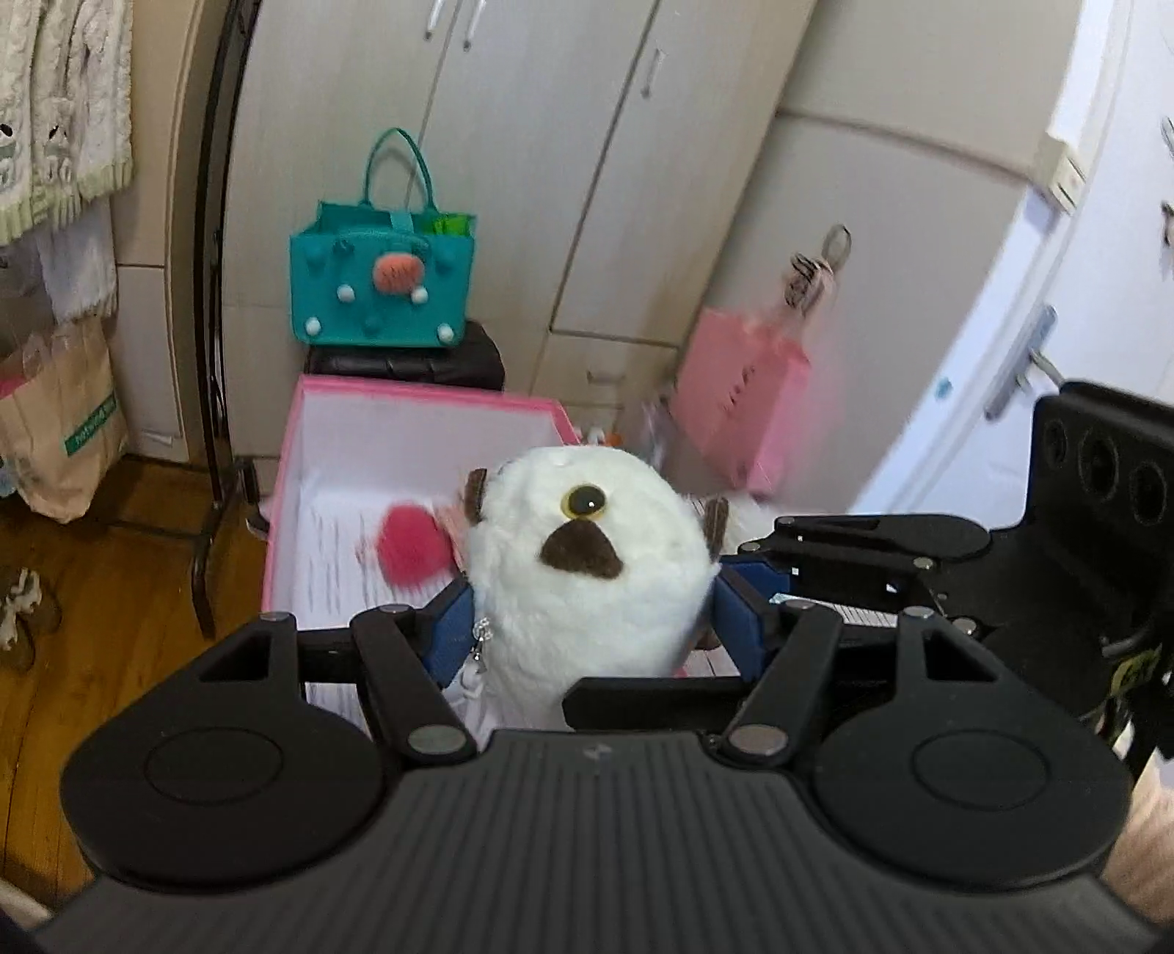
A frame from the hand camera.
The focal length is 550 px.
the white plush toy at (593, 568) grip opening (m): 0.06
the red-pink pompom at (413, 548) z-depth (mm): 360
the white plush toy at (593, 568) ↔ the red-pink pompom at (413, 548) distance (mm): 272
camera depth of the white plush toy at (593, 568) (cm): 12
